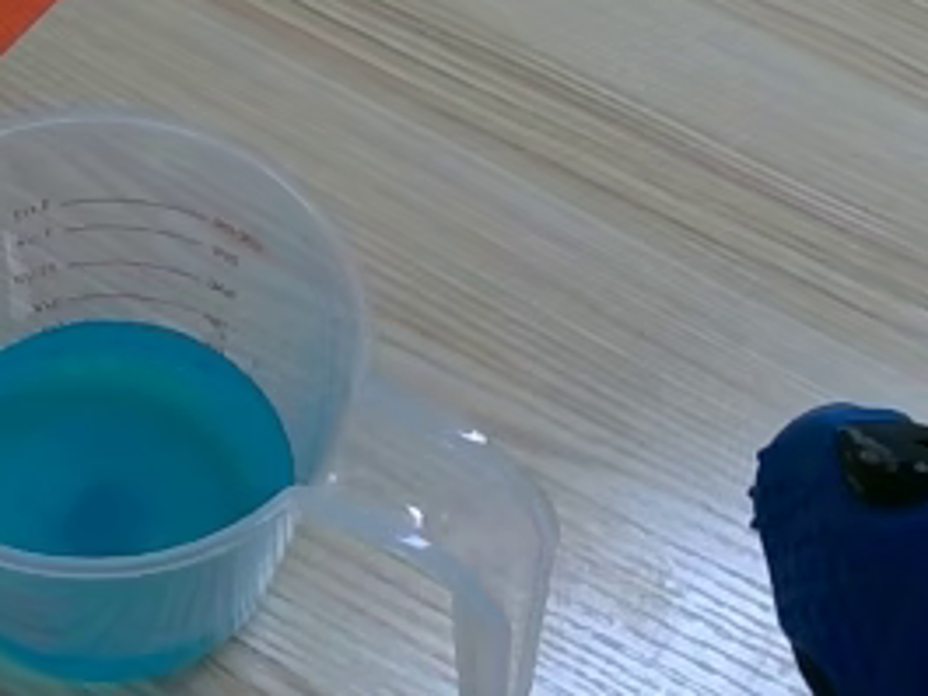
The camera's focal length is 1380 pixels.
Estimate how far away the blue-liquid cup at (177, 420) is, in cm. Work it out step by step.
Real size: about 11.0 cm
Edge pixels: (133, 677), (225, 143)
Size in pixels = sqrt((225 - 133)^2 + (677 - 143)^2) = 542 px
Depth = focal length * real size / size in pixels = 1380 * 11.0 / 542 = 28.0 cm
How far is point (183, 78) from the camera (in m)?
0.383
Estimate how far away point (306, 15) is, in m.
0.401
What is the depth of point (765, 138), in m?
0.399
